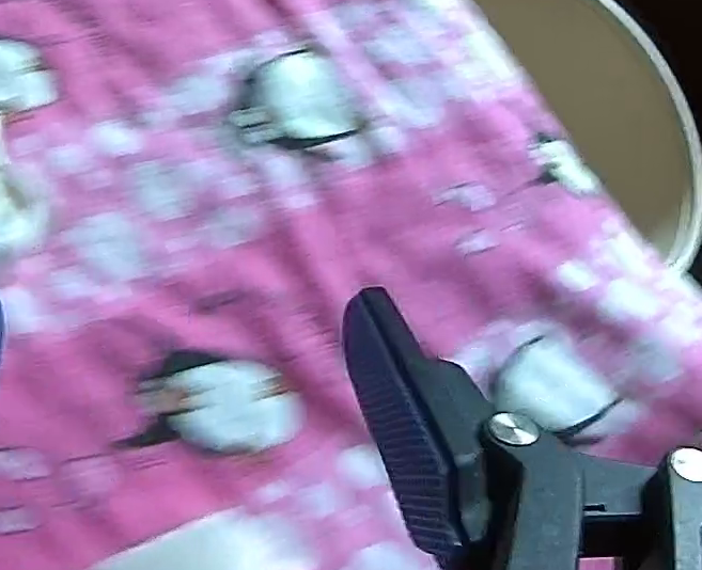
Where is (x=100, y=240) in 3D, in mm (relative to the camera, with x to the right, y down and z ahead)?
(-80, -13, 200)

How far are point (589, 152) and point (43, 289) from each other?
0.51m

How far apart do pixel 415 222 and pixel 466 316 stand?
0.04 metres

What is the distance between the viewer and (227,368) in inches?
8.09

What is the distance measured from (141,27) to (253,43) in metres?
0.04

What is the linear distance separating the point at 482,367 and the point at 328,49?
0.448 ft

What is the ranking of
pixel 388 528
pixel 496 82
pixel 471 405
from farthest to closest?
pixel 496 82 > pixel 388 528 > pixel 471 405

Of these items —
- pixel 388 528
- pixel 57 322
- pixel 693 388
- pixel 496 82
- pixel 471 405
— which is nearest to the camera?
pixel 471 405

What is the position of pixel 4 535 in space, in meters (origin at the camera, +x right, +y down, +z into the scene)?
(-0.095, 0.080, 0.167)

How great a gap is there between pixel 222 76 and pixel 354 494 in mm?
156

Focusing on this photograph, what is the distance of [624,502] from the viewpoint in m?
0.08

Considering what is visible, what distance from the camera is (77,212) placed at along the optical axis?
0.20 meters

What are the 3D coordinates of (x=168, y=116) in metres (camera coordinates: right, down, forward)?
(-0.064, -0.059, 0.219)

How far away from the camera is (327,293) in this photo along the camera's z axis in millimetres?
225

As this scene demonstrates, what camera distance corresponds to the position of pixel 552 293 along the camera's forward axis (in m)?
0.26

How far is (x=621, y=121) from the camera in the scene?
1.747 feet

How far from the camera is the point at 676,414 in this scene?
236 mm

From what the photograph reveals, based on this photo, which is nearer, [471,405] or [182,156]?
[471,405]

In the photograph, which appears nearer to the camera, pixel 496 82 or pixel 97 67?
pixel 97 67

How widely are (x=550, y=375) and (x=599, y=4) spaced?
367mm

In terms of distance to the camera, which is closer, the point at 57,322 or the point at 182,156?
the point at 57,322

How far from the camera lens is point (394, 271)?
0.24 metres

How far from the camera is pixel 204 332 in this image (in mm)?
206
